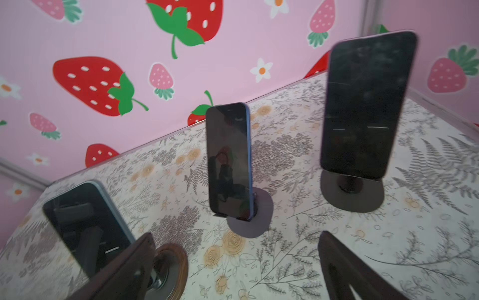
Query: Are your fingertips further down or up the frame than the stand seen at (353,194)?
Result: Down.
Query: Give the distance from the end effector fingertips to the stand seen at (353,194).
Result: Approx. 23.6 cm.
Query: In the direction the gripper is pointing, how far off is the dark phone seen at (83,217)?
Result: Approx. 8.1 cm.
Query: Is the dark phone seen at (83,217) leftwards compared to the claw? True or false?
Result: True.
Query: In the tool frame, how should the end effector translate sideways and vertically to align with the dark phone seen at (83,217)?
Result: 17.8 cm left and 7.1 cm down.
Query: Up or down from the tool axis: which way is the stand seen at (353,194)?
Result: Down.
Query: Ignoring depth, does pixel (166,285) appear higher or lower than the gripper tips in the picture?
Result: Lower.
